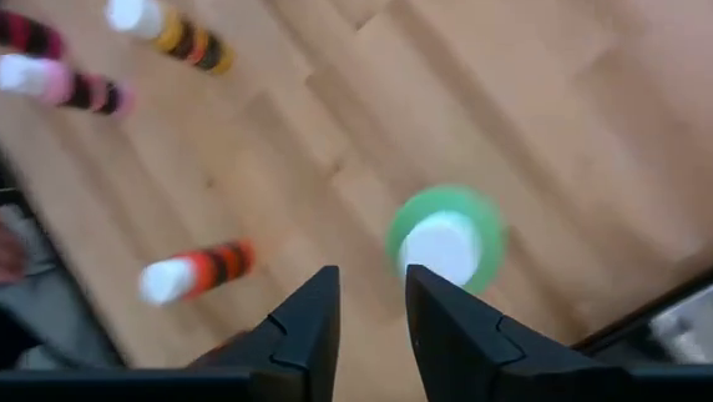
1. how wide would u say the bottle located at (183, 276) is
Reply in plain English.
The breadth of the bottle located at (183, 276) is about 3 cm.
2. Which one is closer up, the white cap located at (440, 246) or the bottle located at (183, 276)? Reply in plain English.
Between the white cap located at (440, 246) and the bottle located at (183, 276), the one more in the foreground is the white cap.
